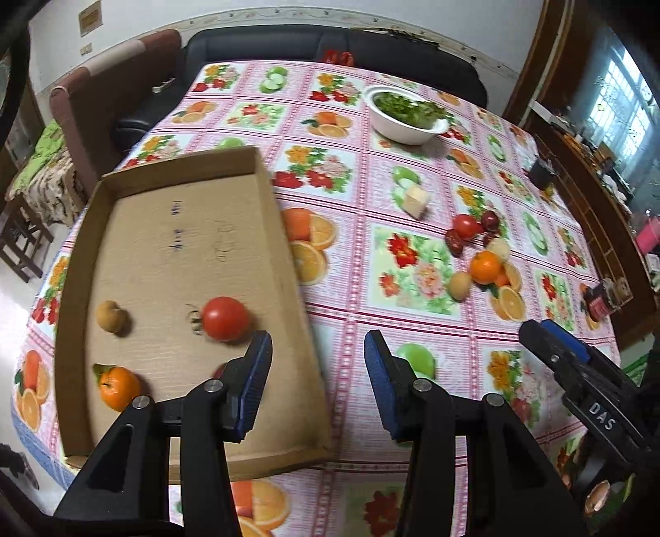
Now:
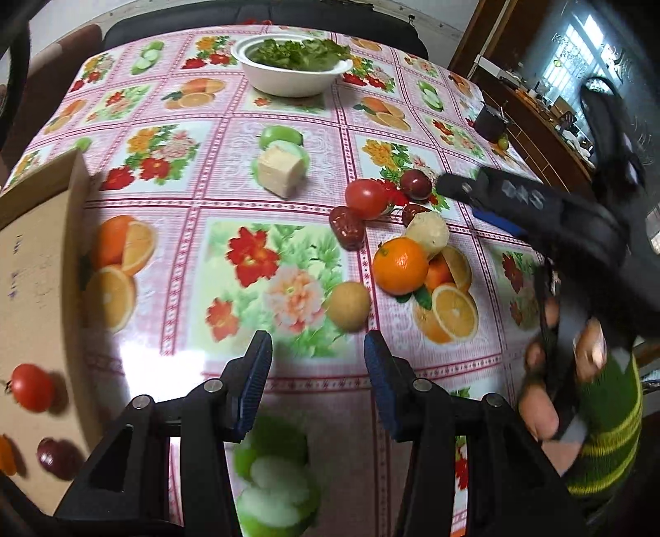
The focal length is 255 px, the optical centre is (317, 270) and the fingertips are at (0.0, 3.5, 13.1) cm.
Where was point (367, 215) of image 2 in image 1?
[466, 237]
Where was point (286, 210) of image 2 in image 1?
[417, 226]
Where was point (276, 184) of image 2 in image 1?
[414, 209]
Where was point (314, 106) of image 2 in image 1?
[421, 154]
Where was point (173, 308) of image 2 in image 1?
[357, 275]
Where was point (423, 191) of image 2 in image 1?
[494, 225]
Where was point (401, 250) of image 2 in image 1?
[488, 259]
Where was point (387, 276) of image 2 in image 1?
[479, 273]
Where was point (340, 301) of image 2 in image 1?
[457, 284]
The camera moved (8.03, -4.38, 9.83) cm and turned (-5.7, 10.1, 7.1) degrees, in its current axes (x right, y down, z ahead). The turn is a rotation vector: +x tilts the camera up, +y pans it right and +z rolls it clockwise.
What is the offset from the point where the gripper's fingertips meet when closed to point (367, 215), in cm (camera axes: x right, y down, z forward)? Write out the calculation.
In image 1: (466, 237)
Lens distortion: too large to triangulate
Depth ≈ 17.2 cm
Right of the camera ≈ 3.5 cm
Down from the camera ≈ -3.9 cm
From the fingertips = (right, down, depth) − fingertips = (3.5, -3.9, 17.2) − (0.0, 3.5, 13.1) = (3.5, -7.4, 4.1) cm
Between the fingers? no
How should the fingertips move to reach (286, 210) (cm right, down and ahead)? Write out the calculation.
In image 1: (417, 226)
Lens distortion: too large to triangulate
Depth ≈ 18.1 cm
Right of the camera = (x − centre x) × depth / focal length = (286 − 317) × 18.1 / 255 = -2.2 cm
Down from the camera = (y − centre y) × depth / focal length = (210 − 270) × 18.1 / 255 = -4.3 cm
From the fingertips = (right, down, depth) − fingertips = (-2.2, -4.3, 18.1) − (0.0, 3.5, 13.1) = (-2.2, -7.8, 5.0) cm
Between the fingers? no
